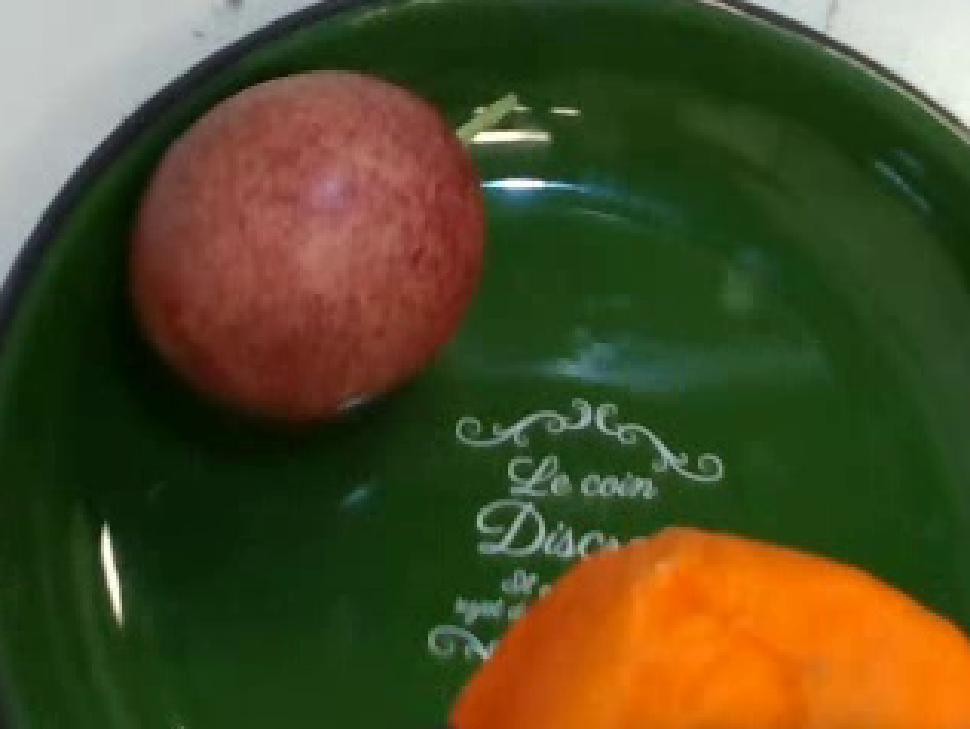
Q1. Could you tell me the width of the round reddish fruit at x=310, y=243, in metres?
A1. roughly 0.063 m

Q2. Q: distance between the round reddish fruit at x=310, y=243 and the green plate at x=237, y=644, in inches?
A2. About 3.1 in, straight-line.

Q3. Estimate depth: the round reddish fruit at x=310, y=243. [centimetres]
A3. Roughly 31.7 cm from the viewpoint.

